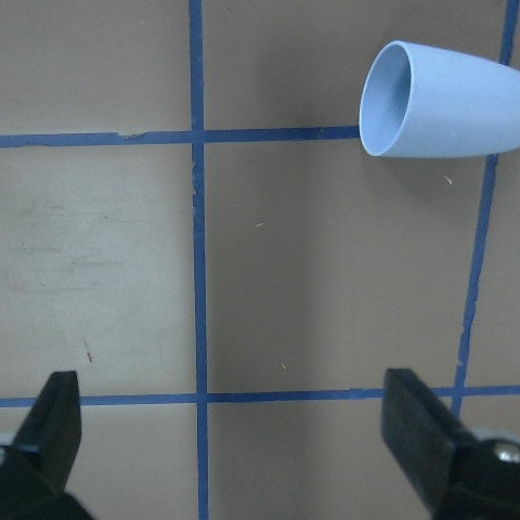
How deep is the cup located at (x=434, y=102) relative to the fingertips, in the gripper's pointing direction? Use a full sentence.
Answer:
The approach depth from the fingertips to the cup located at (x=434, y=102) is about 7.8 inches.
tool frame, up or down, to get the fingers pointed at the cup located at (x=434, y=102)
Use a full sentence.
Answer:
In the tool frame, the vertical direction toward the cup located at (x=434, y=102) is up.
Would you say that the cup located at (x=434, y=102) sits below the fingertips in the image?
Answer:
No.
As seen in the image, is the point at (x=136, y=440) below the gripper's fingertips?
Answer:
Yes.
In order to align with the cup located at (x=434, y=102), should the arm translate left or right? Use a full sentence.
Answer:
The cup located at (x=434, y=102) is positioned to the gripper's right.
